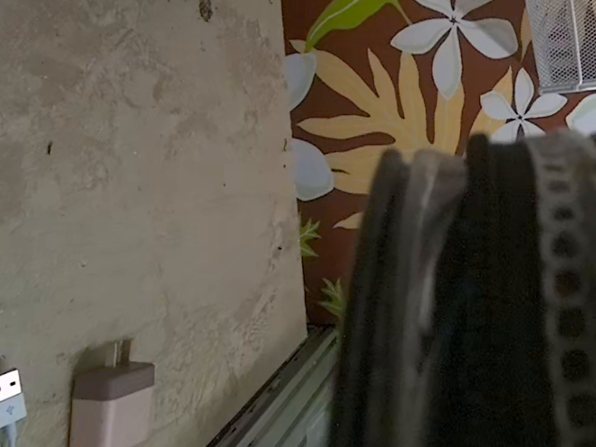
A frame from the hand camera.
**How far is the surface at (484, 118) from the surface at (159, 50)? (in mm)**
343 mm

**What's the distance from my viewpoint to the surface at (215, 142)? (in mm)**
558 mm

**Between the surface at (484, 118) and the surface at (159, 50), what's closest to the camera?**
the surface at (159, 50)

